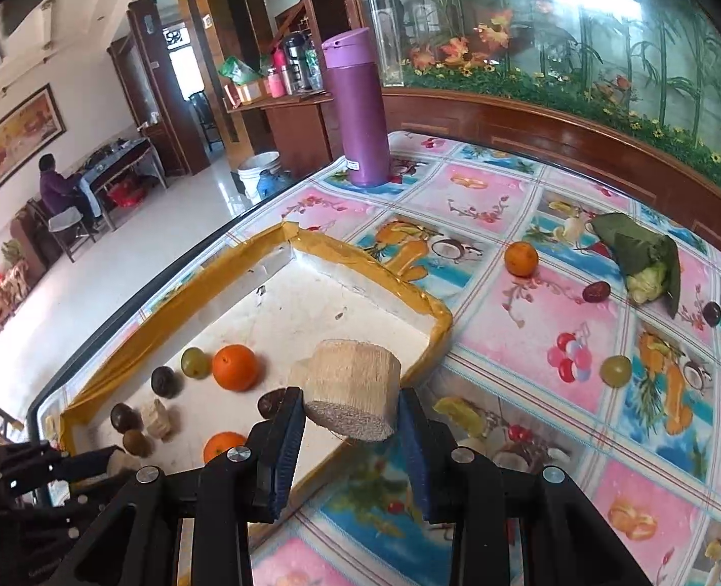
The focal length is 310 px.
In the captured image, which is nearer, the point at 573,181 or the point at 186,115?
the point at 573,181

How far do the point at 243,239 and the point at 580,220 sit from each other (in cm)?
41.2

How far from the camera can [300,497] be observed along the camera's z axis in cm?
13.7

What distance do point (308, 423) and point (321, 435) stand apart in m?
0.013

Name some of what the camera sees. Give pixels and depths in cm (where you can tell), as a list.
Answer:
- pale cylindrical chunk [351, 388]: 10.4 cm
- purple bottle [356, 108]: 34.2 cm
- green fruit [616, 369]

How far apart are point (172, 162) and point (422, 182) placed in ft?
12.982

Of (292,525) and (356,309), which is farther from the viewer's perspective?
(356,309)

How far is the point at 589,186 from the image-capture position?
0.324 metres

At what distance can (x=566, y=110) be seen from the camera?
2.506ft

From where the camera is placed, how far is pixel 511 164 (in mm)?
385

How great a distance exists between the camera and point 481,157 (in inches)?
16.18

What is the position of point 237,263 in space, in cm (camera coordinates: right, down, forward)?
(-11.0, -2.7, 26.3)

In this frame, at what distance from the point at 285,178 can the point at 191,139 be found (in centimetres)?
251.0

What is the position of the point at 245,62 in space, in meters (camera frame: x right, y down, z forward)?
(-0.697, -1.475, 1.469)

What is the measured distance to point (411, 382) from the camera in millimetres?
173

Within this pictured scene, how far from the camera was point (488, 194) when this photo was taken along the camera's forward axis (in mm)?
362

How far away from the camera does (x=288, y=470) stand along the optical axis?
3.02 inches
